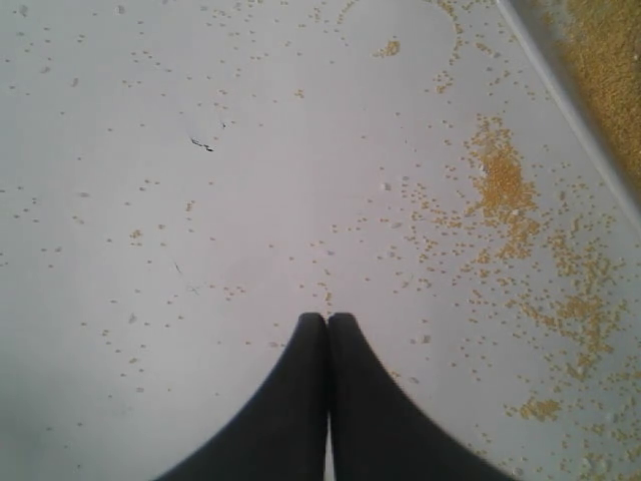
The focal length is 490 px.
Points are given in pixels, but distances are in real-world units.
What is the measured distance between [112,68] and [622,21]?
0.940ft

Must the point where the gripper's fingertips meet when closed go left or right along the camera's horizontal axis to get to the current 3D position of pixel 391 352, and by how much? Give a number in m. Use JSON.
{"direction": "right", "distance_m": 0.036}

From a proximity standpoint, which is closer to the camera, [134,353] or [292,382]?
[292,382]

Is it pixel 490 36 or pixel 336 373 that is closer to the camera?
pixel 336 373

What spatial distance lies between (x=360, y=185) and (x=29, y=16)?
0.215m

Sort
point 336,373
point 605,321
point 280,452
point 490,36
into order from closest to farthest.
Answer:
point 280,452 < point 336,373 < point 605,321 < point 490,36

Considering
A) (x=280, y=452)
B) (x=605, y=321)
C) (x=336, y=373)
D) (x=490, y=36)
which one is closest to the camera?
(x=280, y=452)

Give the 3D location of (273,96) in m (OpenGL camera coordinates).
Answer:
(-0.026, 0.069, -0.280)

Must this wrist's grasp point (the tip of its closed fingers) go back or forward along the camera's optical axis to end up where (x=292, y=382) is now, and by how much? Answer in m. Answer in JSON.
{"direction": "back", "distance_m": 0.035}

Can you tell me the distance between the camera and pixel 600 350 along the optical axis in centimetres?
26.0

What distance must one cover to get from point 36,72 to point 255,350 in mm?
200

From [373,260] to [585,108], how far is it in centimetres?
14.4

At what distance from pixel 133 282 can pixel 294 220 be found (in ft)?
0.306

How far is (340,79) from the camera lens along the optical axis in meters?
0.281

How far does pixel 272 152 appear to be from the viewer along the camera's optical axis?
276 millimetres

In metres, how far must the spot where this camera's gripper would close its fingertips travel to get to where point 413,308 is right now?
0.153

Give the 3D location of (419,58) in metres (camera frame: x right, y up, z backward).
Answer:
(0.056, 0.091, -0.281)

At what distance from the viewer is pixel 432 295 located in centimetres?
26.5

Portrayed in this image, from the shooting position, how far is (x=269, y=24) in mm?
286

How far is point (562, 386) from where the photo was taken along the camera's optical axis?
0.258m

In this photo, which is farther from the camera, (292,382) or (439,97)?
(439,97)

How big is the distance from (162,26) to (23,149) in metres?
0.104

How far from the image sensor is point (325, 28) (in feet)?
0.935

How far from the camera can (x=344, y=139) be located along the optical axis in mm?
276

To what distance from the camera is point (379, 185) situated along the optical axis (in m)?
0.273

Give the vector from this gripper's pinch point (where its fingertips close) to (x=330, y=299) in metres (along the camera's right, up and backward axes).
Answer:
(0.004, -0.012, -0.146)

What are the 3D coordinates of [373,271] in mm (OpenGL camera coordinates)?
(29, -28, -267)
